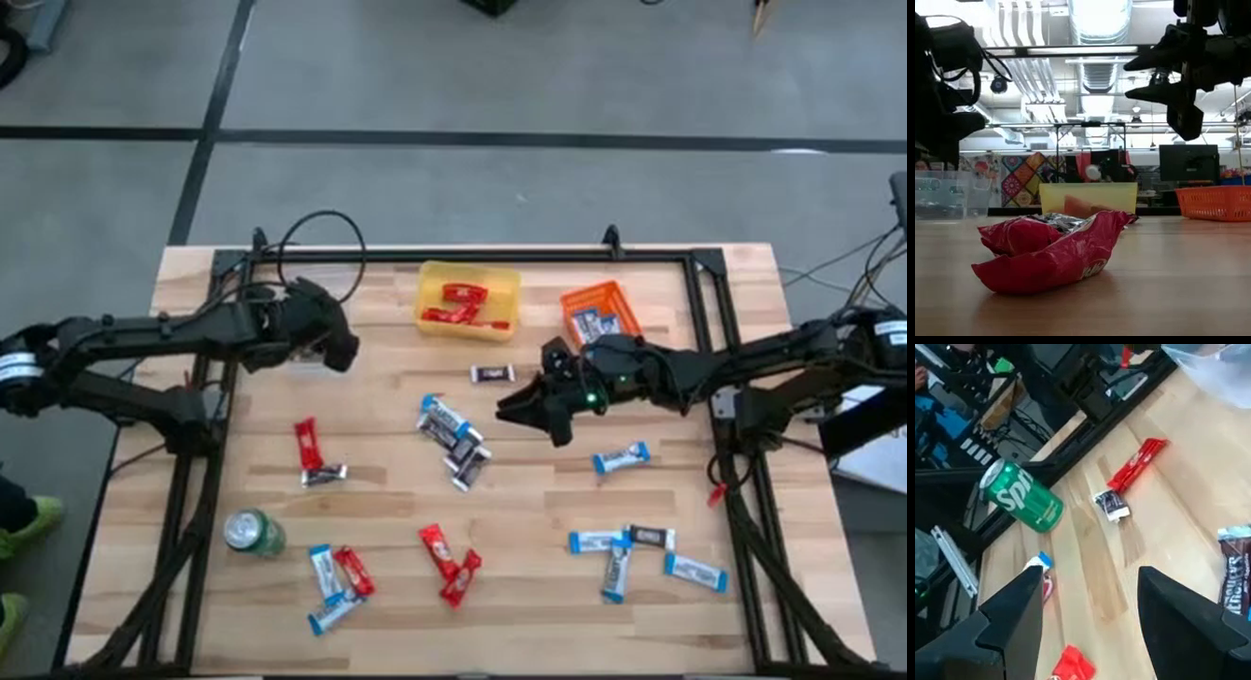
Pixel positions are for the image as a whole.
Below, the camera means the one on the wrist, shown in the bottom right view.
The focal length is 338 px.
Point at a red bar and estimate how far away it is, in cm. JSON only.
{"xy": [1136, 462], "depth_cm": 43.3}
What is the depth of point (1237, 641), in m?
0.06
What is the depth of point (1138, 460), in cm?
43.3
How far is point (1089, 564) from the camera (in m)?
0.41
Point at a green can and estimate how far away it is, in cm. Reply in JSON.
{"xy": [1022, 494], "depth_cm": 47.9}
